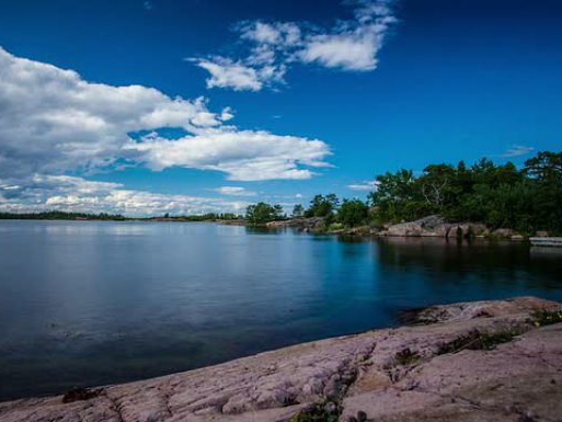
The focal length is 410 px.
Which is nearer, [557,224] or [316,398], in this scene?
[316,398]

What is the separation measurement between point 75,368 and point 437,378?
40.2 ft

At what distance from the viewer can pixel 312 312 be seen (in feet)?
78.6

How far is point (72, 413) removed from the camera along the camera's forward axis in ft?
28.9

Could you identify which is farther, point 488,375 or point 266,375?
point 266,375

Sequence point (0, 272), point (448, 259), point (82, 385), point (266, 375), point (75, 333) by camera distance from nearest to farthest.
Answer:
point (266, 375) < point (82, 385) < point (75, 333) < point (0, 272) < point (448, 259)

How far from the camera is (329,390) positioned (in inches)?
342

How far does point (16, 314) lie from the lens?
72.1 feet

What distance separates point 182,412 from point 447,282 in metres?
31.3

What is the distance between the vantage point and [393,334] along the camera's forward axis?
1277cm

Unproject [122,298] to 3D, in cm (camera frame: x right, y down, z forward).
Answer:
(-1076, 594, 2694)

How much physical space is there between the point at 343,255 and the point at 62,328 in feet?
148

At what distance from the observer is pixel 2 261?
4512cm

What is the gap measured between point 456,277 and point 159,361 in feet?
98.4

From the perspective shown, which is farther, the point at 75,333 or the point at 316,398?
the point at 75,333

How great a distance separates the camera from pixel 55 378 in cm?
1322

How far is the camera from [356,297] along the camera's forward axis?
2894 centimetres

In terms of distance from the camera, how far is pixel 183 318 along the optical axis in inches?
864

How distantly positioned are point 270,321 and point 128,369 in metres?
8.83

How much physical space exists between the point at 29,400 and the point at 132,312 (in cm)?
1241

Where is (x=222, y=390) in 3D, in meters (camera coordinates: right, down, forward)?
(-1.31, 4.04, 9.10)

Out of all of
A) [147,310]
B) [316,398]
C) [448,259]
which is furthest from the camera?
[448,259]

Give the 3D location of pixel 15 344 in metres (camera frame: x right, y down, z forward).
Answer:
(-11.27, 5.69, 16.63)
